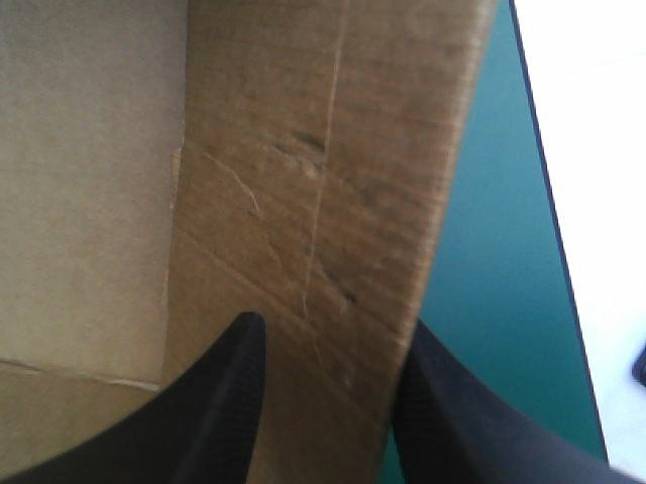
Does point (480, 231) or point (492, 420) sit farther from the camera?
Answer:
Out of point (480, 231) and point (492, 420), the one further from the camera is point (480, 231).
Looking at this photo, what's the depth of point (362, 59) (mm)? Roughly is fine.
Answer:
The distance from the camera to point (362, 59) is 99 millimeters.
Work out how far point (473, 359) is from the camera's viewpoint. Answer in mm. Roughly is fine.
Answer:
Measured from the camera, point (473, 359) is 235 millimeters away.
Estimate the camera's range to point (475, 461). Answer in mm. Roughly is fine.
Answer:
The picture puts point (475, 461) at a depth of 64 millimeters.
